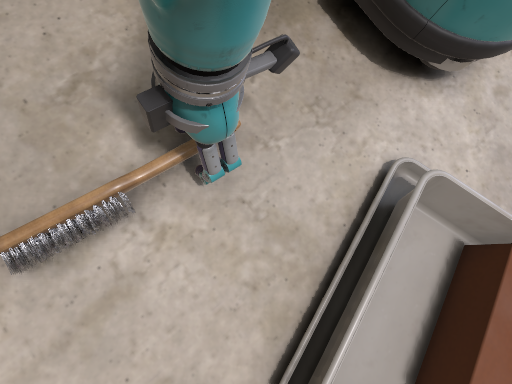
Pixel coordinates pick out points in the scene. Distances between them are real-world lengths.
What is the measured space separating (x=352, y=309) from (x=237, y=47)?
0.853 ft

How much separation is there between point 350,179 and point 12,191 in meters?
0.364

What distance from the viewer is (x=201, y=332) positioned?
293mm

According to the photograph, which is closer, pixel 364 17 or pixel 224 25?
pixel 224 25

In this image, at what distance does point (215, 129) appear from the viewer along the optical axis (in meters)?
0.207

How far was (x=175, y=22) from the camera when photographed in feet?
0.398

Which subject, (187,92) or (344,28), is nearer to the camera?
(187,92)

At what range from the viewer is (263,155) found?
0.343 m

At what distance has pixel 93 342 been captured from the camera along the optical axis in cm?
27.7

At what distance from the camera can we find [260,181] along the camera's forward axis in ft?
1.101

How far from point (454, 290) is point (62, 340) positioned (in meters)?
0.406

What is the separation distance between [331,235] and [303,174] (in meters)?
0.078

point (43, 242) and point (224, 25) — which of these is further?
point (43, 242)

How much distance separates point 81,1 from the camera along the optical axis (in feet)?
1.142

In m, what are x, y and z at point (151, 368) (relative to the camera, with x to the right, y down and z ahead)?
(-0.100, 0.169, 0.280)

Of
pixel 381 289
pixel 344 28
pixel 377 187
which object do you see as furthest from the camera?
pixel 344 28

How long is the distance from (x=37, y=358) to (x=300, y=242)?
0.901 ft

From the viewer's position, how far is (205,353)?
290mm

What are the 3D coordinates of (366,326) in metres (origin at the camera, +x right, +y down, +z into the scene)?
(0.119, 0.145, 0.315)

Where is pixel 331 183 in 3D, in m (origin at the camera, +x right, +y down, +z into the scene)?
(0.090, -0.010, 0.348)

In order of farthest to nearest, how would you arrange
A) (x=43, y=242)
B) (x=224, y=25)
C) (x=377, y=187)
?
(x=377, y=187) → (x=43, y=242) → (x=224, y=25)

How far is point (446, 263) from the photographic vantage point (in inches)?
13.55

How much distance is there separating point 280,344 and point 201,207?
0.165m
